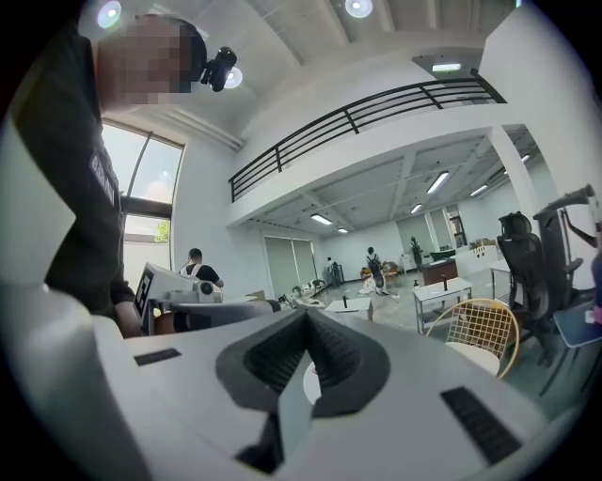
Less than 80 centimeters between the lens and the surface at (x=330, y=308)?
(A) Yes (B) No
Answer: B
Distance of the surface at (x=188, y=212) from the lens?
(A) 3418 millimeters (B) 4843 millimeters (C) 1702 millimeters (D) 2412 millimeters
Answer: D
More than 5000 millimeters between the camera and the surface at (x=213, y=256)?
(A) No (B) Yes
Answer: A
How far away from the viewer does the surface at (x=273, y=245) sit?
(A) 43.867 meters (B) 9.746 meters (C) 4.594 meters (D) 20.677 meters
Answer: C
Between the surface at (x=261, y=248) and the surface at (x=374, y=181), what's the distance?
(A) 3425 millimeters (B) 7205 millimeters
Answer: A
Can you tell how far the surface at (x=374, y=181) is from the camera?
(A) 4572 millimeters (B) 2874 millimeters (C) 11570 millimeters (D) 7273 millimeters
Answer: B
